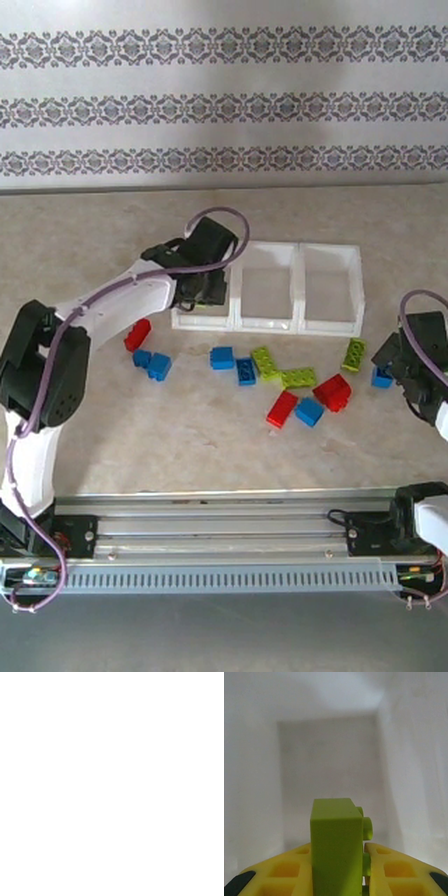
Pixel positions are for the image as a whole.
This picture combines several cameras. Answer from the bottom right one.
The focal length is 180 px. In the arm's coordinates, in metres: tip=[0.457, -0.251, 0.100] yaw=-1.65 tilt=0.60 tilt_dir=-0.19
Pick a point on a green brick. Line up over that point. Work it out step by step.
Green brick: pixel (335, 835)
Going straight down, the gripper lands at: (341, 852)
Gap right in the image: about -0.004 m
Gap up in the image: about 0.012 m
Image right, in the arm's axes = (cos(yaw), sin(yaw)) = (cos(-1.65), sin(-1.65)) = (-0.079, -0.997)
Image up, in the arm's axes = (-sin(yaw), cos(yaw)) = (0.997, -0.079)
Move = gap right * image right + gap up * image up = -0.004 * (-0.079, -0.997) + 0.012 * (0.997, -0.079) = (0.012, 0.003) m
Target = tip + move = (0.457, -0.251) + (0.012, 0.003) = (0.469, -0.248) m
Distance to move = sqrt(0.012^2 + 0.003^2) = 0.012 m
Lined up before the move (within 0.02 m)? 0.012 < 0.02, so yes
